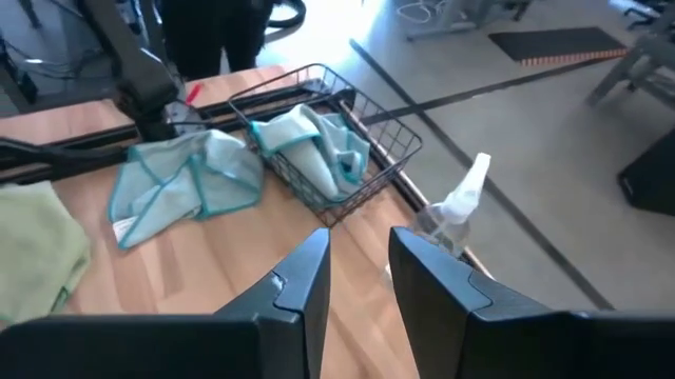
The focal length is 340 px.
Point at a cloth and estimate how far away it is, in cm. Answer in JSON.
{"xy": [188, 177], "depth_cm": 60.1}
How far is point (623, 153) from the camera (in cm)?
225.0
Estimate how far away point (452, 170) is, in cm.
193.5
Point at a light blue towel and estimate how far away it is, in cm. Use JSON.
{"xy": [322, 147], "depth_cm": 58.4}
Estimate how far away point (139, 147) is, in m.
0.615
